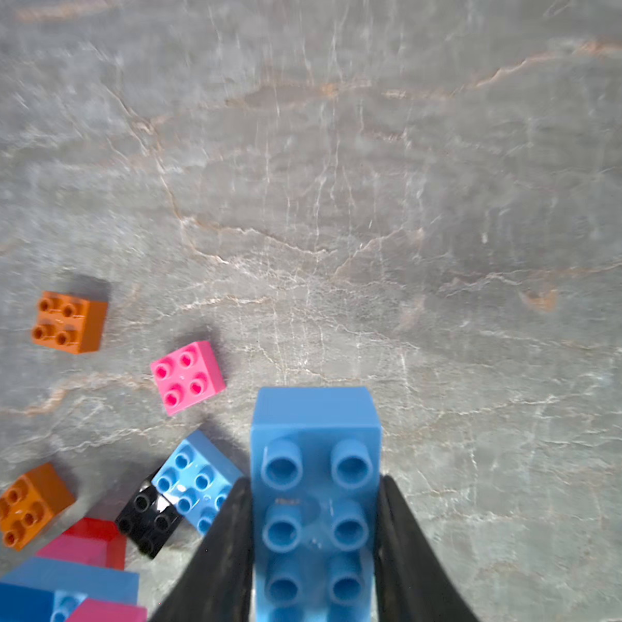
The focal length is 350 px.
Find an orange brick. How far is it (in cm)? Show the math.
Position in the image: (38, 497)
Opposite edges: (11, 486), (46, 524)
Size in pixels = sqrt((46 - 11)^2 + (524 - 486)^2) = 52 px
True size: about 3.0 cm
Depth = focal length * true size / size in pixels = 350 * 3.0 / 52 = 20.2 cm
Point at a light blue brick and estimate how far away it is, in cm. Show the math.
Position in the image: (314, 428)
Opposite edges: (253, 504), (376, 504)
Size in pixels = 376 - 253 = 123 px
True size: about 3.0 cm
Depth = focal length * true size / size in pixels = 350 * 3.0 / 123 = 8.5 cm
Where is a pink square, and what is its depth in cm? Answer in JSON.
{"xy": [187, 372], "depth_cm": 20.7}
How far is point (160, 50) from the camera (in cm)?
24.0
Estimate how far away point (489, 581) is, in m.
0.203
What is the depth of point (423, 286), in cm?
21.5
